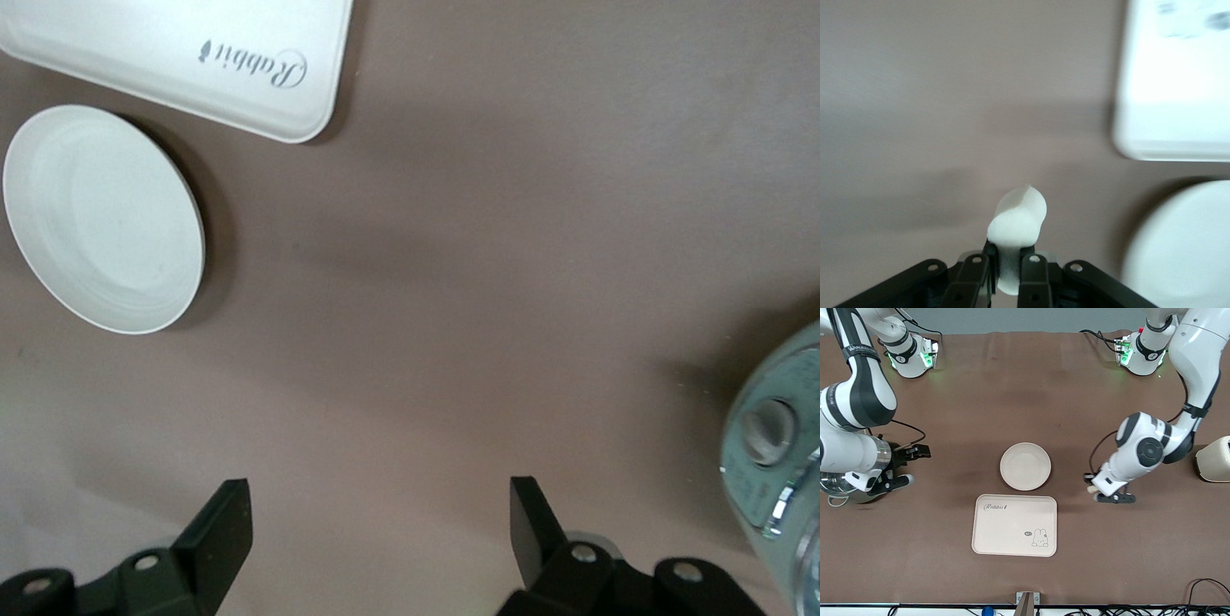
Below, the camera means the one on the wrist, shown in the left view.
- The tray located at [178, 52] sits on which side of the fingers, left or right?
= left
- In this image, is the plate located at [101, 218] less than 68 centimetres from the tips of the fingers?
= Yes
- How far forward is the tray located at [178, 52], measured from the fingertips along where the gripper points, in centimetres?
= 24.1
